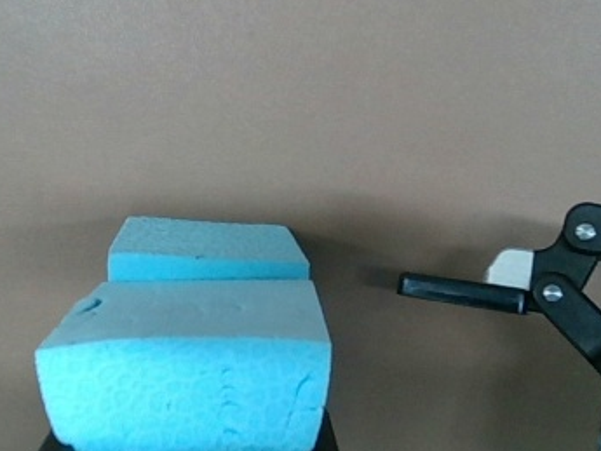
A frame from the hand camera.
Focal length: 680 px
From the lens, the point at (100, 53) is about 22.7 cm away.
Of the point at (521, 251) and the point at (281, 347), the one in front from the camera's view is the point at (281, 347).
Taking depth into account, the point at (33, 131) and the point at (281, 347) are 14.2 cm apart.
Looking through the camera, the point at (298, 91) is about 24.0 cm away.
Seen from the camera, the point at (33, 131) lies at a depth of 22.9 cm.
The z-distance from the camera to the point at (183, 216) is 24.4 cm.
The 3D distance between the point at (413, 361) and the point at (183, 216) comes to 10.6 cm.
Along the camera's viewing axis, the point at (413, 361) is 27.1 cm out.
